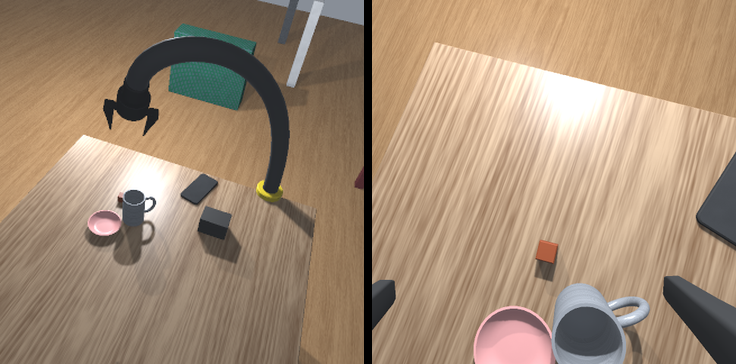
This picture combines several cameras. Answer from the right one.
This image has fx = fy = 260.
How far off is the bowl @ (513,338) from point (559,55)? 112.5 centimetres
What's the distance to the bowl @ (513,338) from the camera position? 32.3 centimetres
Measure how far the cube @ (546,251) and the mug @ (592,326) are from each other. 10.4 centimetres
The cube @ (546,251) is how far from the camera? 32.2 centimetres
